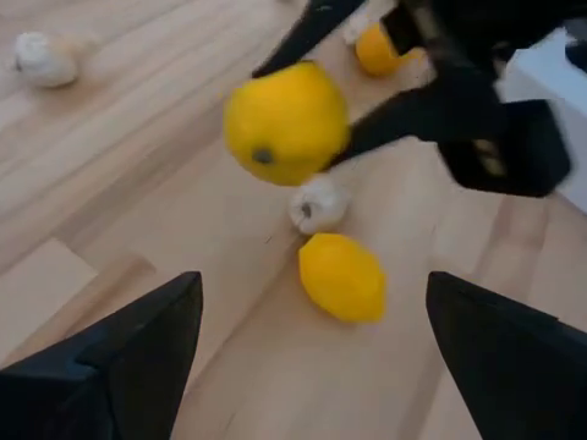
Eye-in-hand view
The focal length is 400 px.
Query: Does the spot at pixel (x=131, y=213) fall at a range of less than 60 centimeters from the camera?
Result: Yes
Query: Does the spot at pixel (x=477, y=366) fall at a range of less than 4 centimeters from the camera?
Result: No
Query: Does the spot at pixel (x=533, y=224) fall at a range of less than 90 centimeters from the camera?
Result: Yes
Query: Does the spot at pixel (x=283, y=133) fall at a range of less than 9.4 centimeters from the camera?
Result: No
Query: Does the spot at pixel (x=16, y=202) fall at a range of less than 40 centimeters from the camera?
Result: Yes
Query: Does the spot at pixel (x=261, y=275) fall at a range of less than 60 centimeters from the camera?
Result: Yes
